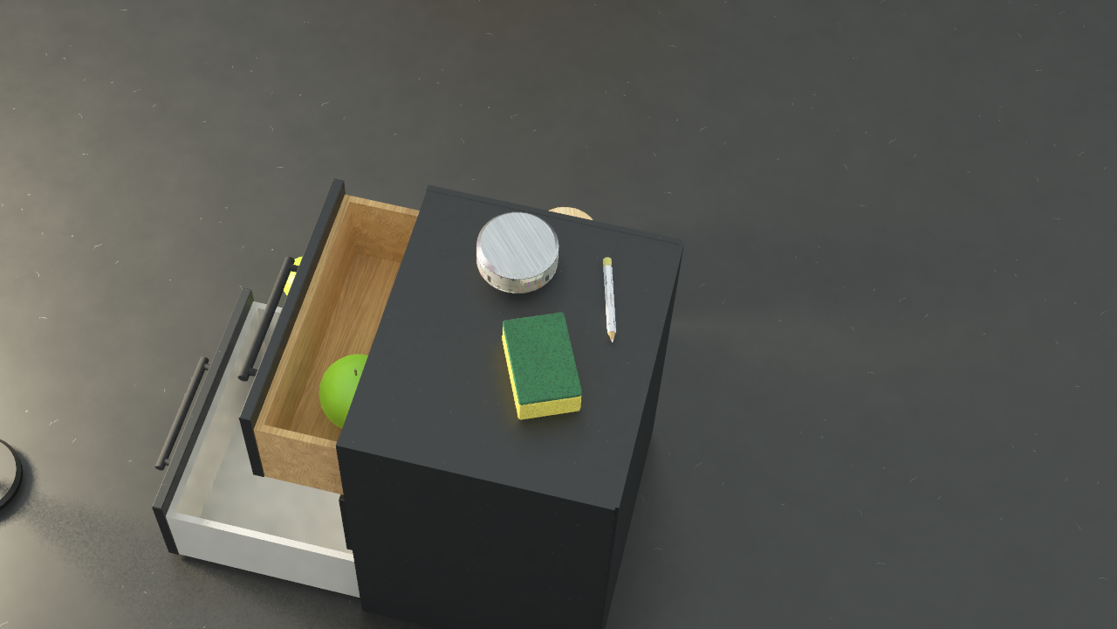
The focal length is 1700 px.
(1) Determine the distance from the sponge at (541, 366) to pixel (58, 473).
[A] 2.27 metres [B] 0.74 metres [C] 1.30 metres
Solution: B
(2) between the can at (517, 252) and pixel (727, 199) which is further from camera
[A] pixel (727, 199) [B] the can at (517, 252)
Solution: A
(3) Where along the depth axis is the sponge at (541, 366), counting from the camera?
[A] 14.12 metres [B] 6.93 metres [C] 3.40 metres [D] 1.67 metres
Solution: D
(4) Depth reading at pixel (721, 347)?
[A] 3.26 metres [B] 2.21 metres
Solution: B
(5) Find the depth of the pencil at (609, 298).
[A] 0.92 metres [B] 1.75 metres
Solution: B
